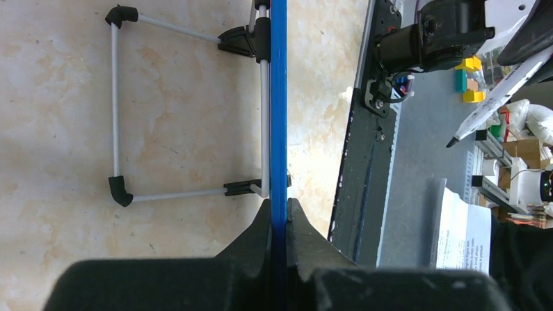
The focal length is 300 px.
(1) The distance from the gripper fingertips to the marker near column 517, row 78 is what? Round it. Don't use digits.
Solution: Fifteen centimetres
